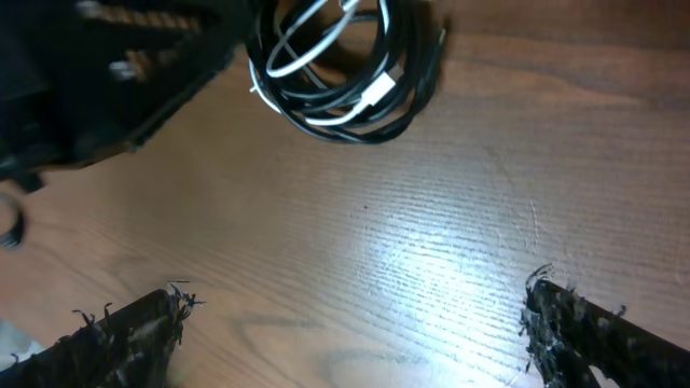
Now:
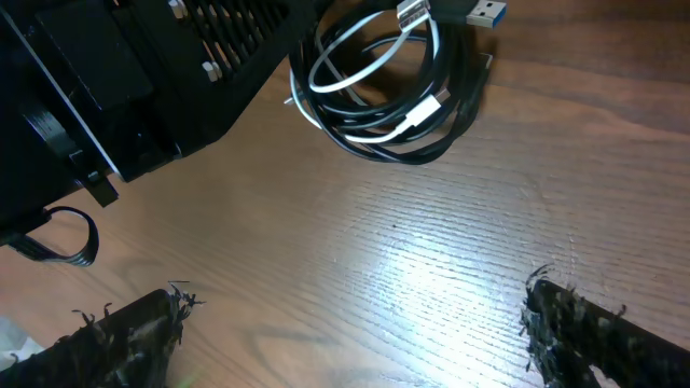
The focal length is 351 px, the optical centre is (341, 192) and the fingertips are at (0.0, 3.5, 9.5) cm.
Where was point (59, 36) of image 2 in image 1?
out of view
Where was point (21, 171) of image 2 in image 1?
out of view
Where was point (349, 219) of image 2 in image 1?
[322, 203]
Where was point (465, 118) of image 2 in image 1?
[422, 94]
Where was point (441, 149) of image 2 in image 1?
[401, 127]
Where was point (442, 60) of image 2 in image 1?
[393, 38]
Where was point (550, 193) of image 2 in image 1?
[511, 165]
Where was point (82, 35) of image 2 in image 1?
out of view
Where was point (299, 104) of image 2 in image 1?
[259, 90]
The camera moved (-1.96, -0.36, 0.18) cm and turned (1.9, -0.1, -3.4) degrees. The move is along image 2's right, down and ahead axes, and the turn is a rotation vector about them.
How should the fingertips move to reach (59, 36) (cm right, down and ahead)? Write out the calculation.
In image 1: out of view, so can't triangulate
Depth: about 8.5 cm
Right of the camera = (x - centre x) * depth / focal length = (59 - 341) * 8.5 / 351 = -6.8 cm
Down from the camera = (y - centre y) * depth / focal length = (36 - 192) * 8.5 / 351 = -3.8 cm
From the fingertips = (right, down, depth) - fingertips = (-6.8, -3.8, 8.5) - (0.0, 3.5, 9.5) = (-6.8, -7.3, -1.0) cm
If I closed now, would that point be between the fingertips? no
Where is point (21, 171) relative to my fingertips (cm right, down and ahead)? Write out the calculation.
In image 1: out of view, so can't triangulate
Depth: about 10.2 cm
Right of the camera = (x - centre x) * depth / focal length = (21 - 341) * 10.2 / 351 = -9.3 cm
Down from the camera = (y - centre y) * depth / focal length = (171 - 192) * 10.2 / 351 = -0.6 cm
From the fingertips = (right, down, depth) - fingertips = (-9.3, -0.6, 10.2) - (0.0, 3.5, 9.5) = (-9.3, -4.1, 0.7) cm
If I closed now, would that point be between the fingertips? no
